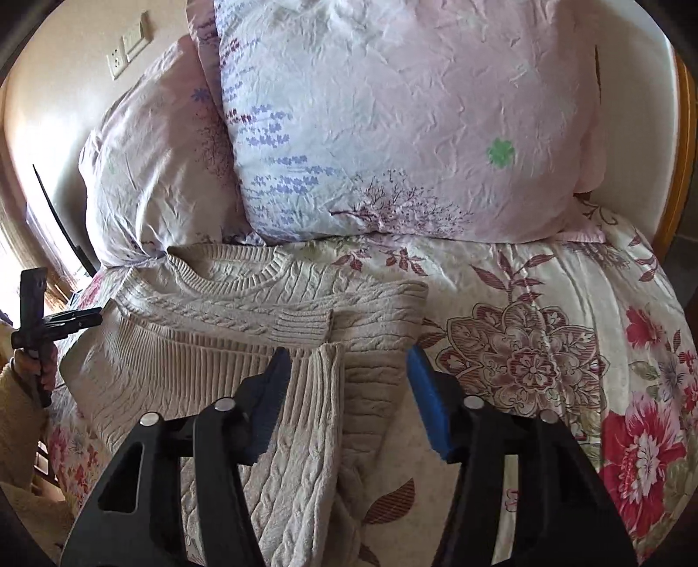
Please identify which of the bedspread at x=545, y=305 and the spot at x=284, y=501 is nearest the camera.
the spot at x=284, y=501

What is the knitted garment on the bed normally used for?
Keeping the upper body warm

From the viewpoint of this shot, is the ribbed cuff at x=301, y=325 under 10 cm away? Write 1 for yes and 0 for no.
0

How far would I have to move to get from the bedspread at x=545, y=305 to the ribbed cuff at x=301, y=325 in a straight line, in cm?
21 cm

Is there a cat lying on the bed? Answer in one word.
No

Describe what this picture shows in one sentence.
A beige cable-knit sweater lies partly folded on a floral bed cover in front of pale pink pillows, with dark gripper jaws in the foreground.

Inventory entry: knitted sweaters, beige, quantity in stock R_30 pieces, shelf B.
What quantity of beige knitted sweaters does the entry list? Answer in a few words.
R_30 pieces

